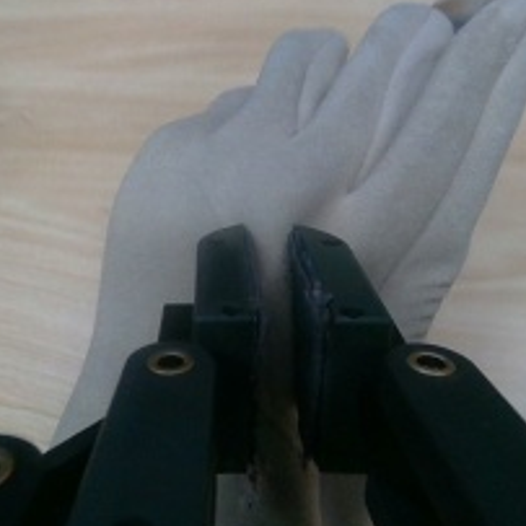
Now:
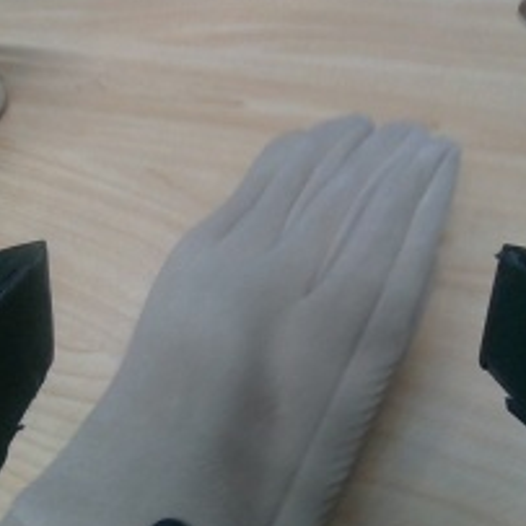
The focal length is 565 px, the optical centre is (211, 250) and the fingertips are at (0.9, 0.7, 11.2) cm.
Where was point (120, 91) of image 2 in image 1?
[50, 125]
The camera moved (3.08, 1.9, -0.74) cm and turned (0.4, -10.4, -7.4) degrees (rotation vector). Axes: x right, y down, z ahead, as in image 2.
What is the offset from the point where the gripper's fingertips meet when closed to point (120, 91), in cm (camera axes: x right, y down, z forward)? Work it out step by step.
Match in image 1: (50, 125)
Lens distortion: small
Without the rotation = (50, 125) rotated by (-0.4, 10.4, 7.4) degrees = (173, 120)
Disparity in x = 173 − 120 = 53 px
Pixels from centre = 173 − 211 = -38 px
Depth = (focal length × move right − pixels from centre × move ahead) ÷ disparity = (565 × 3.08 − (-38) × (-0.74)) ÷ 53 = (1740.2 − 28.12) ÷ 53 = 1712.08 ÷ 53 = 32.3 cm
Right of the camera = (x − centre x) × depth ÷ focal length = (120 − 211) × 32.3 ÷ 565 = -5.2 cm
Down from the camera = (y − centre y) × depth ÷ focal length = (91 − 250) × 32.3 ÷ 565 = -9.1 cm
Offset = (right, down, depth) − fingertips = (-5.2, -9.1, 32.3) − (0.9, 0.7, 11.2) = (-6.1, -9.8, 21.1) cm
Is that point where the fingertips would close? no
